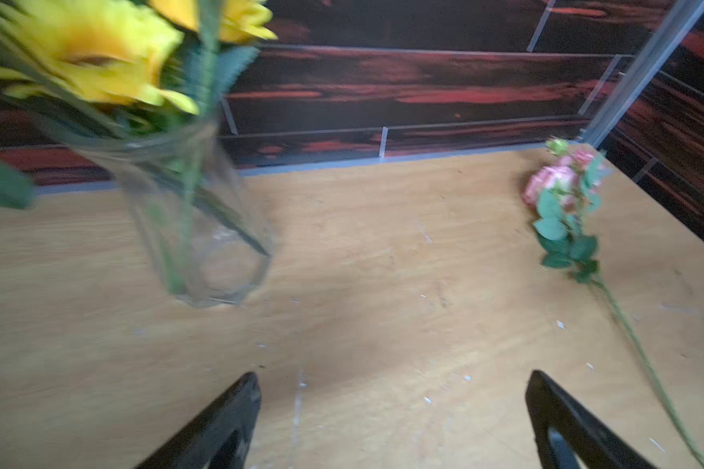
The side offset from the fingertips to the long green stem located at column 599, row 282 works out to 28.3 cm right.
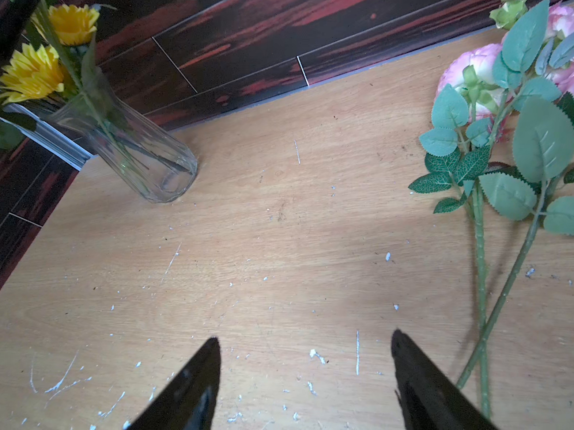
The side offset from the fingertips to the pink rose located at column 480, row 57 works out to 18.9 cm right.
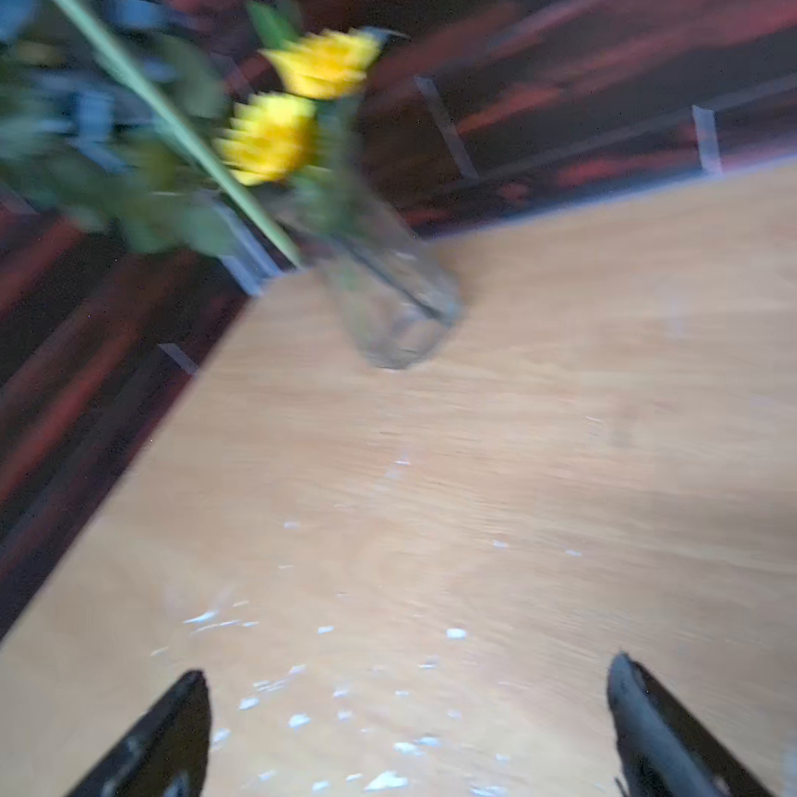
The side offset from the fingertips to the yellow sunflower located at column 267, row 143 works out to 9.8 cm left.
